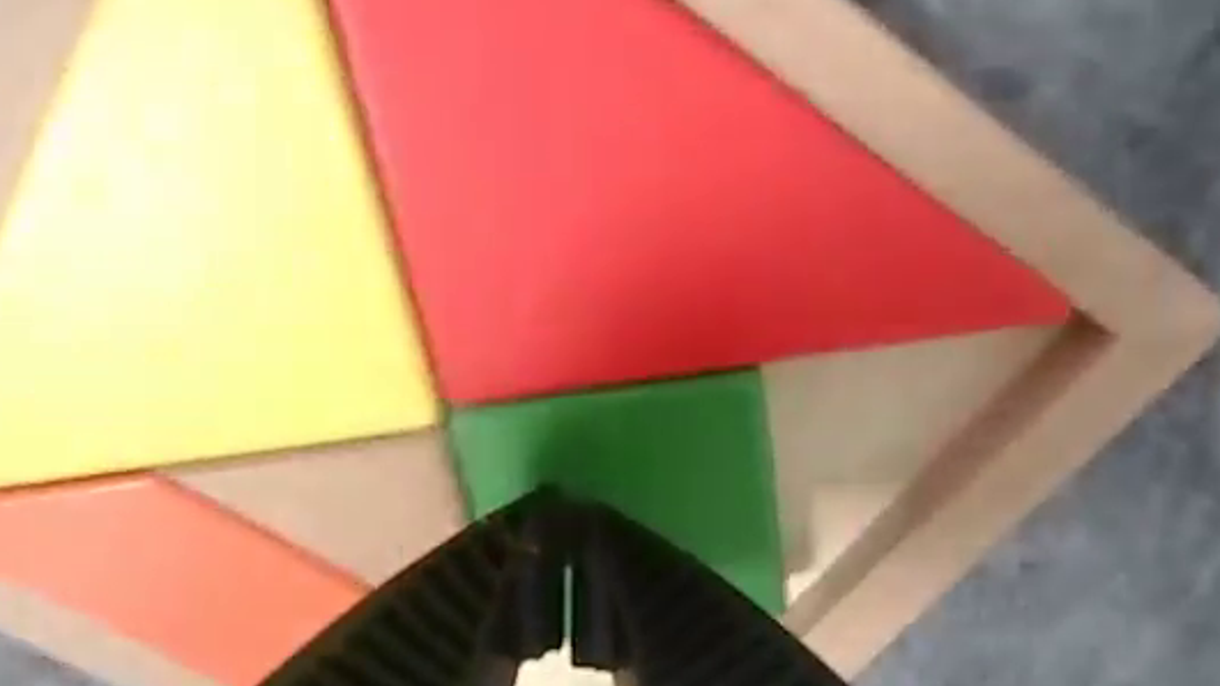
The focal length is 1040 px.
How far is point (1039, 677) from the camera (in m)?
0.148
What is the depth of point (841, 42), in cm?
10.2
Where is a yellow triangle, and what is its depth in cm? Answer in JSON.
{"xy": [187, 222], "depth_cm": 11.2}
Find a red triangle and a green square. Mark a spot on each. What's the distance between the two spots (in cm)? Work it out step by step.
Red triangle: at (601, 155), depth ≈ 10.8 cm
Green square: at (645, 468), depth ≈ 12.4 cm
Difference across the image ≈ 3.5 cm
Depth difference = 12.4 − 10.8 = 1.6 cm
Total distance = √(difference across the image² + depth difference²) = √(3.5² + 1.6²) = 3.8 cm
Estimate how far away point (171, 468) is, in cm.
12.6
